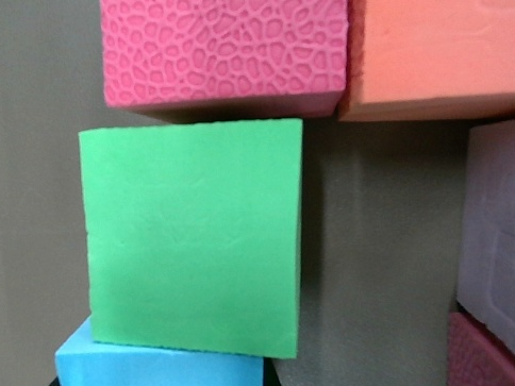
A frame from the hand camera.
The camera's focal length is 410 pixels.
the green cube, width
Reply in plain English.
Width-wise, the green cube comes in at 2.2 inches.
